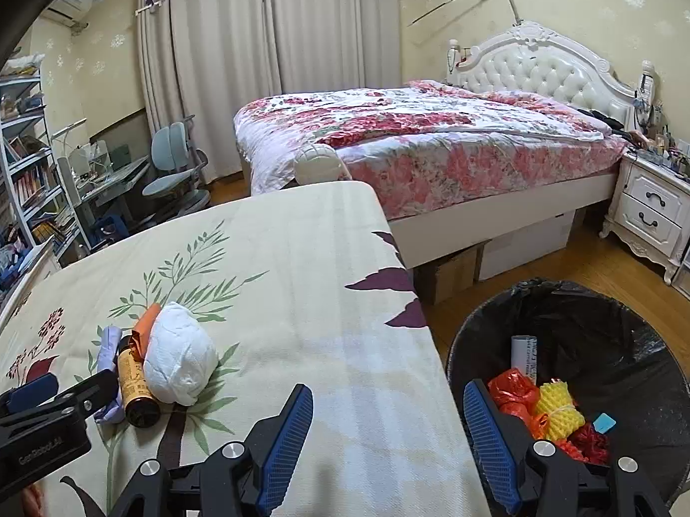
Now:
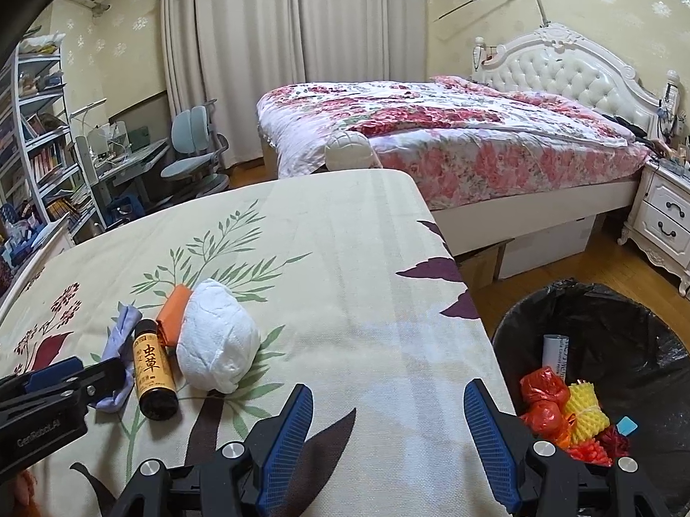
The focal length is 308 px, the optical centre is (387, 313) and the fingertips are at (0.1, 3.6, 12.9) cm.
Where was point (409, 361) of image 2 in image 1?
[352, 373]
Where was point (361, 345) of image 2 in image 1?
[307, 359]
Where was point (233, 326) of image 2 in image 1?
[190, 344]
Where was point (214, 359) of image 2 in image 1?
[173, 373]
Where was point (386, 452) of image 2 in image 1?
[328, 460]
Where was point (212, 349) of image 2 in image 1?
[171, 365]
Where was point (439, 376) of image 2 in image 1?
[380, 386]
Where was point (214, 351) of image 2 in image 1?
[172, 366]
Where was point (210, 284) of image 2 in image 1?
[173, 307]
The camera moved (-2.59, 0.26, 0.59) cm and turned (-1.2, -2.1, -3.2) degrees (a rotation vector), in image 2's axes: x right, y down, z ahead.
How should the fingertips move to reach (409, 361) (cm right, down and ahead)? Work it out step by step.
Match in image 1: (352, 373)
Lens distortion: small
Corrected for the turn = (352, 373) rotated by (1.2, 2.1, 3.2) degrees = (360, 364)
Parallax in x = 360 − 409 = -49 px
Pixels from centre = 360 − 387 = -27 px
Depth = (focal length × move right − pixels from centre × move ahead) ÷ parallax = (308 × (-2.59) − (-27) × 0.59) ÷ (-49) = (-797.72 − (-15.93)) ÷ (-49) = -781.79 ÷ (-49) = 16.0 cm
Right of the camera = (x − centre x) × depth ÷ focal length = (409 − 387) × 16.0 ÷ 308 = 1.1 cm
Down from the camera = (y − centre y) × depth ÷ focal length = (361 − 313) × 16.0 ÷ 308 = 2.5 cm
From the fingertips = (right, down, depth) − fingertips = (1.1, 2.5, 16.0) − (0.1, 3.6, 12.9) = (1.0, -1.1, 3.1) cm
Would closing now pinch that exact spot? no
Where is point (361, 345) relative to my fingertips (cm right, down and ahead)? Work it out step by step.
Match in image 1: (307, 359)
Lens distortion: small
Corrected for the turn = (307, 359) rotated by (1.2, 2.1, 3.2) degrees = (317, 348)
Parallax in x = 317 − 361 = -44 px
Pixels from centre = 317 − 387 = -70 px
Depth = (focal length × move right − pixels from centre × move ahead) ÷ parallax = (308 × (-2.59) − (-70) × 0.59) ÷ (-44) = (-797.72 − (-41.3)) ÷ (-44) = -756.42 ÷ (-44) = 17.2 cm
Right of the camera = (x − centre x) × depth ÷ focal length = (361 − 387) × 17.2 ÷ 308 = -1.5 cm
Down from the camera = (y − centre y) × depth ÷ focal length = (345 − 313) × 17.2 ÷ 308 = 1.8 cm
From the fingertips = (right, down, depth) − fingertips = (-1.5, 1.8, 17.2) − (0.1, 3.6, 12.9) = (-1.6, -1.8, 4.3) cm
Would closing now pinch that exact spot? no
